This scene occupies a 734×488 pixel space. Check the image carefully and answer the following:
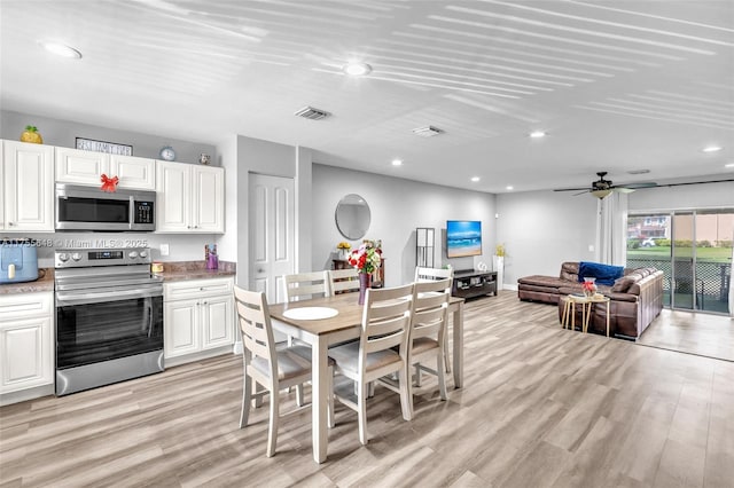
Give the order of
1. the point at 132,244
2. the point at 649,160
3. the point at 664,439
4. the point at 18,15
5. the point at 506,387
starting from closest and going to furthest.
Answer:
the point at 18,15 < the point at 664,439 < the point at 506,387 < the point at 132,244 < the point at 649,160

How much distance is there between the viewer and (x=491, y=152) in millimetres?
4598

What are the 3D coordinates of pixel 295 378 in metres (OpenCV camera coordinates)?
(-0.47, 0.88, 2.31)

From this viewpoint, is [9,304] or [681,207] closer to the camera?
[9,304]

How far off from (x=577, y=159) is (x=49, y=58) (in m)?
5.63

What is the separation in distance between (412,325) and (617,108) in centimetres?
250

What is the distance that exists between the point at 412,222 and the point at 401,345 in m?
4.65

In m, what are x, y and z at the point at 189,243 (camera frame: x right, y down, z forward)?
(-2.10, -0.01, 4.17)

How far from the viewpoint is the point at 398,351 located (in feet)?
9.11

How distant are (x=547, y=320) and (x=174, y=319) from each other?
5.28m

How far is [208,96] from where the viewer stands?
2.80 metres

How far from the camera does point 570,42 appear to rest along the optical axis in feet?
6.42

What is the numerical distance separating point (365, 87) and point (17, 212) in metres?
3.11

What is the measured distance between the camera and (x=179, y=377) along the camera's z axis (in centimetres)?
337

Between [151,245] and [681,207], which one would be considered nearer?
[151,245]

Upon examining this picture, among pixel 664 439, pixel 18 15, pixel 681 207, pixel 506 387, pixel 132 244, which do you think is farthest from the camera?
pixel 681 207

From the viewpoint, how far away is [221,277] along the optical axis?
384 centimetres

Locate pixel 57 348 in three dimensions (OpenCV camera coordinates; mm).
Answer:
(-2588, 879, 2949)

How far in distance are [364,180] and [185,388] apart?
409cm

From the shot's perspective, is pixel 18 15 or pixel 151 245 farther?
pixel 151 245

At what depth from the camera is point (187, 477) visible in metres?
1.98

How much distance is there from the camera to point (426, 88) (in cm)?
261

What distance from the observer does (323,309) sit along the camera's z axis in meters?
2.71
